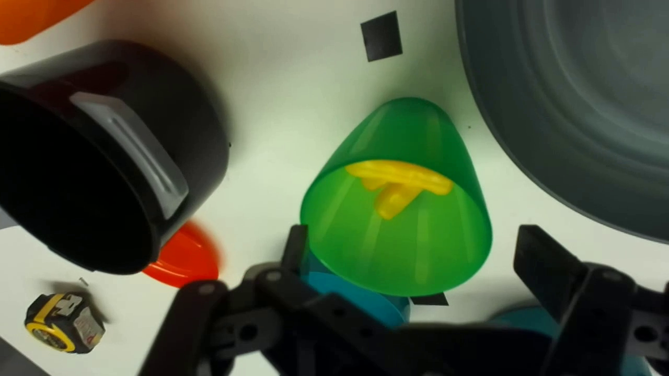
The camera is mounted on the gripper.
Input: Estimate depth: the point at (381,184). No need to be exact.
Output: approx. 208 mm
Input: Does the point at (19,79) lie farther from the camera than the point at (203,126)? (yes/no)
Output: no
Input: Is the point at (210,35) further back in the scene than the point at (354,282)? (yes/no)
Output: yes
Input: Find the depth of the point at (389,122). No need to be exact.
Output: approx. 169 mm
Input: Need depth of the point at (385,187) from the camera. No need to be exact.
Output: approx. 207 mm
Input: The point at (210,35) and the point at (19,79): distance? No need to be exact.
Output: approx. 90 mm
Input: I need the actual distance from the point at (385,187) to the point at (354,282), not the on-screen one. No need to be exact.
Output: approx. 55 mm
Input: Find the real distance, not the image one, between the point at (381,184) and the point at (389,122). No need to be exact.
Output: approx. 48 mm
